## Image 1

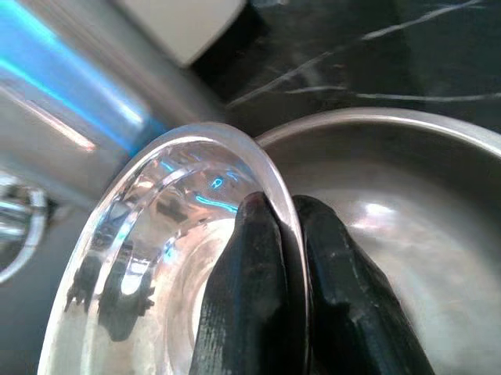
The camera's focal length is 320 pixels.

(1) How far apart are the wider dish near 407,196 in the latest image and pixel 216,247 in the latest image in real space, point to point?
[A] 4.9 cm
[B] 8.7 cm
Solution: [B]
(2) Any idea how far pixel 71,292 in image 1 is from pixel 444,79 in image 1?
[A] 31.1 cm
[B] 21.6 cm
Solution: [B]
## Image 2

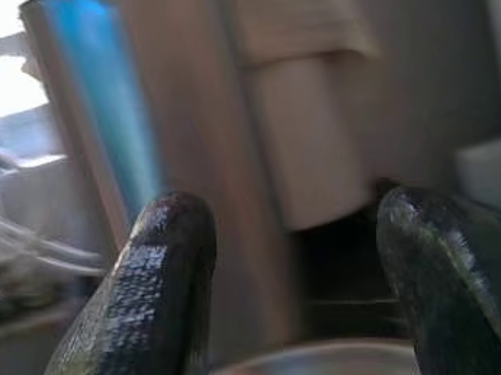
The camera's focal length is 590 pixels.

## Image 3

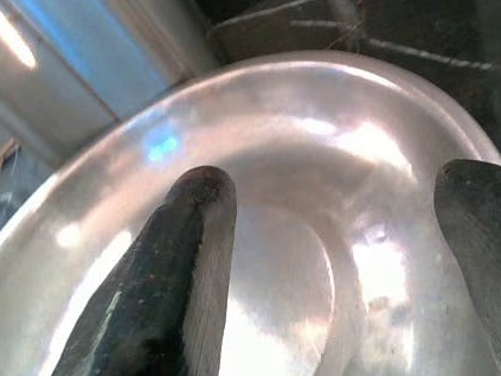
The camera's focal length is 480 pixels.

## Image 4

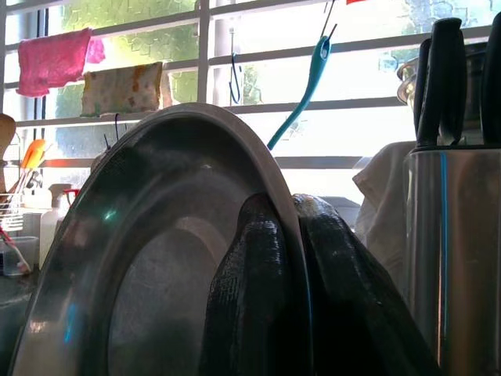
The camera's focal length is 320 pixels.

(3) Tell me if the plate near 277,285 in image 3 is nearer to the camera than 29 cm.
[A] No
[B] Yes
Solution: [B]
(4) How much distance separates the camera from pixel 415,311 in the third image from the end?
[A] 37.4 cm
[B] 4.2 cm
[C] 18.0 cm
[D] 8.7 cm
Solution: [D]
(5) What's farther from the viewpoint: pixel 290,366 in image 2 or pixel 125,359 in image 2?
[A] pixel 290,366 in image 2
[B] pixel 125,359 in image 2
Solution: [A]
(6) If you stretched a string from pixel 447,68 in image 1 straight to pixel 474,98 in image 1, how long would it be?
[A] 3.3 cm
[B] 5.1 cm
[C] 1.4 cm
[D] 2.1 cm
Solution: [A]
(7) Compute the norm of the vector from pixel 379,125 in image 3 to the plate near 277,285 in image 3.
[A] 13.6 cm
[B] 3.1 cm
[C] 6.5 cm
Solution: [C]
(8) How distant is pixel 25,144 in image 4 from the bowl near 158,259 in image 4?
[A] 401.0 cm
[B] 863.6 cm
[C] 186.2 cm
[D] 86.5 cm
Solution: [D]
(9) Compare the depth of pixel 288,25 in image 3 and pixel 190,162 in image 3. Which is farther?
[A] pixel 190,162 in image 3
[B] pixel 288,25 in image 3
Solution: [B]
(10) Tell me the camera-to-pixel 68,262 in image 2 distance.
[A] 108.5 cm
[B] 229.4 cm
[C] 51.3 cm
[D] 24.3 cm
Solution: [C]
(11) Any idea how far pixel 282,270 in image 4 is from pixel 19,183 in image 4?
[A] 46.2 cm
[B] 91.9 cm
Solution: [B]
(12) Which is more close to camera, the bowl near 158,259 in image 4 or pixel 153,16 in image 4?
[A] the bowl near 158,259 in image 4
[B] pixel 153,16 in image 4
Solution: [A]
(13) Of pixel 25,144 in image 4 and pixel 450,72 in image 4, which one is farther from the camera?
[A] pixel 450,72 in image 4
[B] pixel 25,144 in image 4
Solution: [B]
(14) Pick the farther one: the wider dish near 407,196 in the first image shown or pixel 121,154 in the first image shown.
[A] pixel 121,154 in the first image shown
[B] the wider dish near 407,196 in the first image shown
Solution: [A]
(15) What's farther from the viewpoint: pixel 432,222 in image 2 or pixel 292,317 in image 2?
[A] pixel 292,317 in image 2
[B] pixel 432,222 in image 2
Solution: [A]
